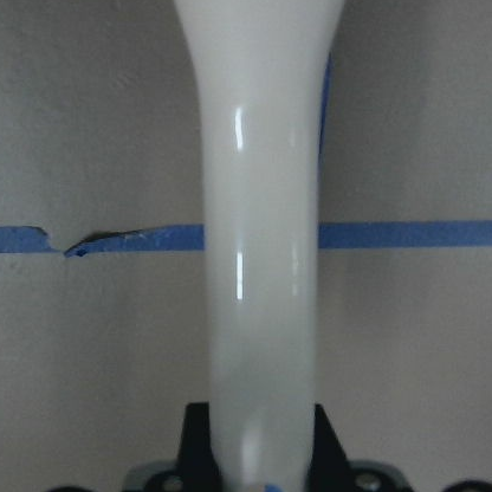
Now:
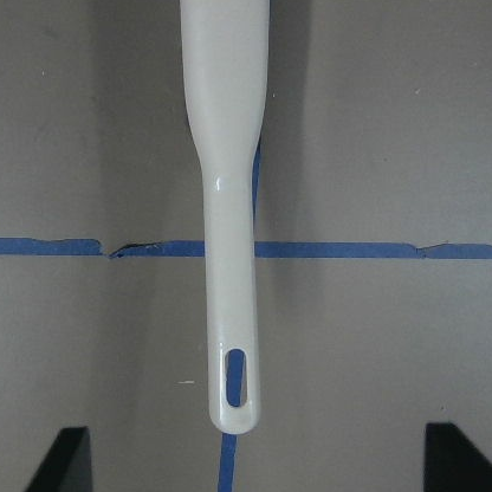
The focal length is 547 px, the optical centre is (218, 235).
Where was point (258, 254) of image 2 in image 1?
[324, 244]
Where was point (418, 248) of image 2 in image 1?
out of view
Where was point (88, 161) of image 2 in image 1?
[1, 88]
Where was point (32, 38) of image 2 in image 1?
out of view
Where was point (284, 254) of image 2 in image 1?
[371, 243]
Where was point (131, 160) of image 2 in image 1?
[83, 83]
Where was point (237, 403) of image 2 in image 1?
out of view
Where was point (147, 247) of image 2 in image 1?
[128, 237]
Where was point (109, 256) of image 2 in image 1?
[63, 253]
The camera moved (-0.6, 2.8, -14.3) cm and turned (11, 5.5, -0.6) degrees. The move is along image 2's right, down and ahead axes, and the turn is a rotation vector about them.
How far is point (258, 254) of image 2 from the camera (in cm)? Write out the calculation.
In image 1: (324, 244)
Lens distortion: small
Corrected for the turn = (324, 244) rotated by (-11, -5.5, 0.6) degrees = (271, 351)
Parallax in y = 351 - 254 = 97 px
Pixels from centre = 351 - 235 = 116 px
Depth = (focal length * move down - pixels from centre * move ahead) / parallax = (547 * 2.8 - 116 * (-14.3)) / 97 = (1531.6 - (-1658.8)) / 97 = 3190.4 / 97 = 32.9 cm
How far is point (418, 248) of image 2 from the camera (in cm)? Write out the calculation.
In image 1: out of view, so can't triangulate
Estimated depth ≈ 33.9 cm
